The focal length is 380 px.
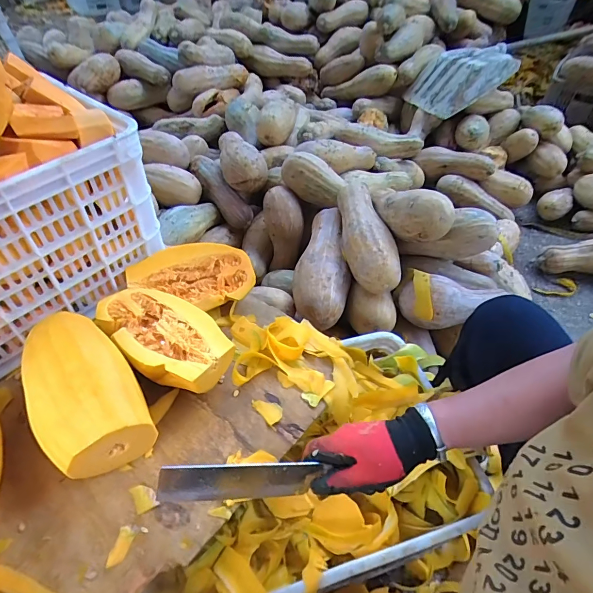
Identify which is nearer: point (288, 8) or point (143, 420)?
point (143, 420)

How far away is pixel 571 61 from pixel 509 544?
135.1 centimetres

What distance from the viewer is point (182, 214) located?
1066mm

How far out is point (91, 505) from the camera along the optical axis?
489mm

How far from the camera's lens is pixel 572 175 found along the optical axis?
144.5 cm

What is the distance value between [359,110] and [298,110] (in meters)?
0.273

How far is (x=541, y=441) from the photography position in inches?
12.06

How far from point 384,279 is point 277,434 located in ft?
1.414

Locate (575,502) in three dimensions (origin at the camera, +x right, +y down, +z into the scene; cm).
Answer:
(18.1, 13.4, 24.9)

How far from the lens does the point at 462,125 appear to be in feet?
4.886

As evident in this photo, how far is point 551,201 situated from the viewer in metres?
1.424

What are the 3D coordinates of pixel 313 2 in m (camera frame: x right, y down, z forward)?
(0.054, -0.925, 1.208)

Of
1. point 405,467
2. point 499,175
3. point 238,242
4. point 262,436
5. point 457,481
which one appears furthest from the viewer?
point 499,175

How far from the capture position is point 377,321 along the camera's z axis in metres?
0.883

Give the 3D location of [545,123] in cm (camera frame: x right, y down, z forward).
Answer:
(94.0, -65.1, 144.7)

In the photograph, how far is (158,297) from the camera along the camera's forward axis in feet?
2.056

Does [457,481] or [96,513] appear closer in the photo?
[96,513]

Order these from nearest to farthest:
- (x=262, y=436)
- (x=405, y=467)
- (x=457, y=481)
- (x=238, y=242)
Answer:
(x=405, y=467)
(x=262, y=436)
(x=457, y=481)
(x=238, y=242)

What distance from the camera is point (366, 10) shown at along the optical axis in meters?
1.073

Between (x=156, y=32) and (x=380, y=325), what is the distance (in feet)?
4.784

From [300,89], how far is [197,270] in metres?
1.146

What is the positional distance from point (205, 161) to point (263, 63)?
1.610ft
